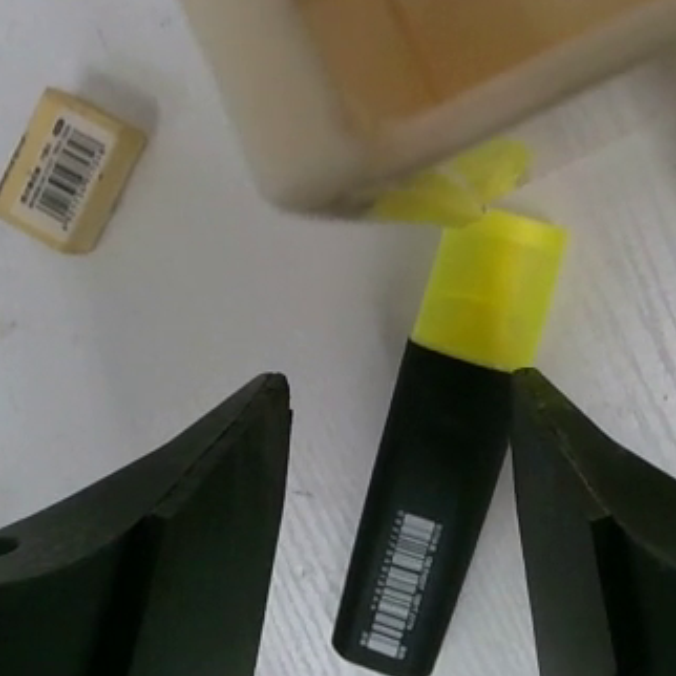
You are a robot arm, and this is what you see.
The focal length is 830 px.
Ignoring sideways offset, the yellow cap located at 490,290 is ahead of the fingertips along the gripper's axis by 1.1 in.
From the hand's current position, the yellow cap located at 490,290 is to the right.
